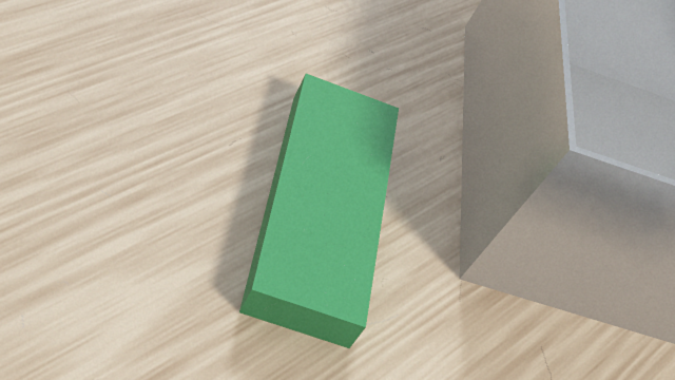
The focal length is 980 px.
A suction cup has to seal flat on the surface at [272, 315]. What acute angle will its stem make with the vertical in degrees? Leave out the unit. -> 90
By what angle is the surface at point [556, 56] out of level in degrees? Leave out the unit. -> 90
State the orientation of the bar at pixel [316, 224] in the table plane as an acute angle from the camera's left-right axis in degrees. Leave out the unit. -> 81
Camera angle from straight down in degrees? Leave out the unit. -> 42
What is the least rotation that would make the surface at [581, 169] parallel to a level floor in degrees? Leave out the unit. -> 90
